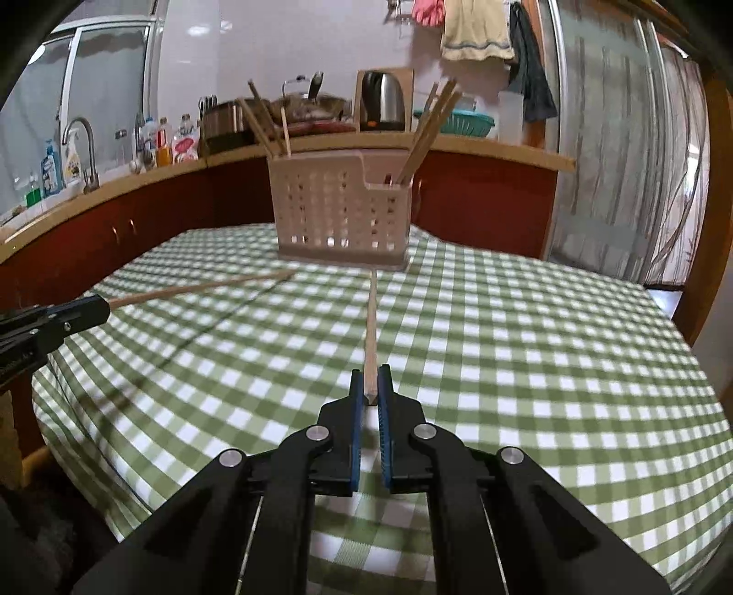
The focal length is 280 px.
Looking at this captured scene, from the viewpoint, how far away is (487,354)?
21.7 cm

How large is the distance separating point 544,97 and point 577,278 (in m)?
0.91

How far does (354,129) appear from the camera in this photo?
950 mm

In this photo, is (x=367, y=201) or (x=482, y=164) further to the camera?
(x=482, y=164)

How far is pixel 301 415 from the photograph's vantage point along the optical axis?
16.9 cm

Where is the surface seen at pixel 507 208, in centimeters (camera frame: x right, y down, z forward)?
(33.5, -24.2, 58.7)

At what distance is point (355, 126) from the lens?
96.6 cm

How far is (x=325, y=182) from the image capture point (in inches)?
11.92

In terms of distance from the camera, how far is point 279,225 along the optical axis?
36.1 centimetres

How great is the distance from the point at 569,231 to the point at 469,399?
1.51 meters

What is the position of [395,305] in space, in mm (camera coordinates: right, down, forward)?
(27, -3, 281)

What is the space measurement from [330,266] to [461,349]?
0.21 meters

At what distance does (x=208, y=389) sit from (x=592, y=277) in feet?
1.72

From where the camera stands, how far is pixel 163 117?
81.1cm

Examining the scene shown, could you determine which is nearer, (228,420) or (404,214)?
(228,420)

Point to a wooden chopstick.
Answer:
(372, 330)

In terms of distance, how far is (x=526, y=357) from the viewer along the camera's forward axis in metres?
0.21

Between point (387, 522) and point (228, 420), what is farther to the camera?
point (228, 420)
